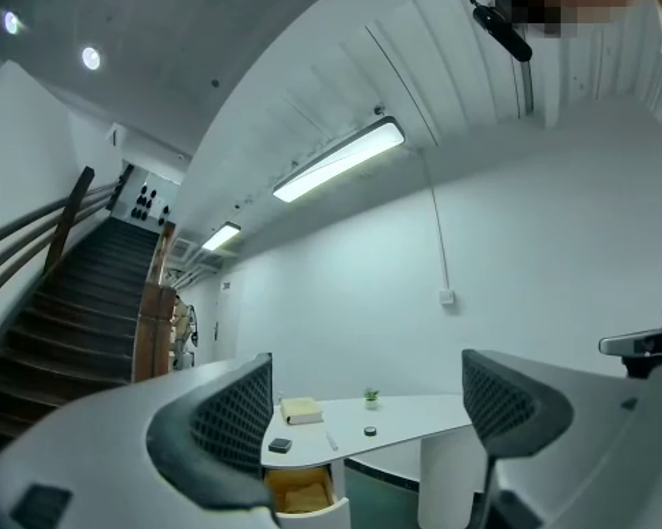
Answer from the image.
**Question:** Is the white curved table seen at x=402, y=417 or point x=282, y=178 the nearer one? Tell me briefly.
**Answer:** I'd say the white curved table seen at x=402, y=417.

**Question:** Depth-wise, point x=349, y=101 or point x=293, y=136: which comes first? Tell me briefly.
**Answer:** point x=349, y=101

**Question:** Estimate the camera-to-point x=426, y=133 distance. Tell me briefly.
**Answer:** Estimated at 4.4 ft.

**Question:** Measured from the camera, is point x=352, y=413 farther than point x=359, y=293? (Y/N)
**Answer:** N.

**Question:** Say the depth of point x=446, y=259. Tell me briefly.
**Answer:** I'd say 4.0 ft.

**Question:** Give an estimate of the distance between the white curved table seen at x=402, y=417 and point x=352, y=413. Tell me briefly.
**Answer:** I'd say 0.8 ft.

